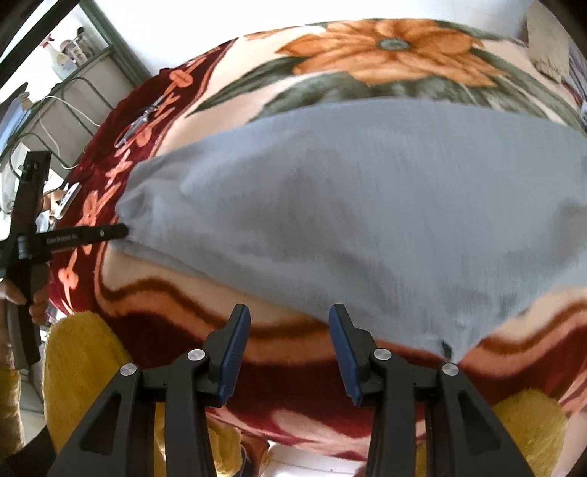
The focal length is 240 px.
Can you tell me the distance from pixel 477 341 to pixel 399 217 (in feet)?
0.328

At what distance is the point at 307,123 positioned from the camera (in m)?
0.203

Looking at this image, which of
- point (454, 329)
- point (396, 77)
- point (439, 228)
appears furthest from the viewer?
point (396, 77)

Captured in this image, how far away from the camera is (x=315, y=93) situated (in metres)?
0.258

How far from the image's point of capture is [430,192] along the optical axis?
0.145m

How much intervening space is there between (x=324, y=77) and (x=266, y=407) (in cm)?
40.0

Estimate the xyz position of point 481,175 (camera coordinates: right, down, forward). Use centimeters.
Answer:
(14.5, -5.1, 13.3)

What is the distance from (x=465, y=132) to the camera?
5.74 inches

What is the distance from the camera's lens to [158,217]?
221 millimetres

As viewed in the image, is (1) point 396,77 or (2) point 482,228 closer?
(2) point 482,228

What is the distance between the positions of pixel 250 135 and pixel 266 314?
0.177m

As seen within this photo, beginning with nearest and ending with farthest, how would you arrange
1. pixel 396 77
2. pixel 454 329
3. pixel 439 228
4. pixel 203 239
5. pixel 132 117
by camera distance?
pixel 454 329 → pixel 439 228 → pixel 203 239 → pixel 396 77 → pixel 132 117

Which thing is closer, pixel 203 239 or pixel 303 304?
pixel 303 304

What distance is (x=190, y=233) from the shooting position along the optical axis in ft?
0.653

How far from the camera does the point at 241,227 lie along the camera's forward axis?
18.5cm

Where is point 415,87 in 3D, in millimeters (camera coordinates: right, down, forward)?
(148, -187, 214)

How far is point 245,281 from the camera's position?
0.170 m

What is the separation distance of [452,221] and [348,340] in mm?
113

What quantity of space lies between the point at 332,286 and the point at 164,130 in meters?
0.431

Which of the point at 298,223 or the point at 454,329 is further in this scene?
the point at 298,223

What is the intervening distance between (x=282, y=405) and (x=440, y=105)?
29.0 centimetres

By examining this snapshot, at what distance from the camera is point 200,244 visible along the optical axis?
192 millimetres

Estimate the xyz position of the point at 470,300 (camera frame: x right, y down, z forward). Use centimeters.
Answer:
(11.1, 3.7, 11.3)
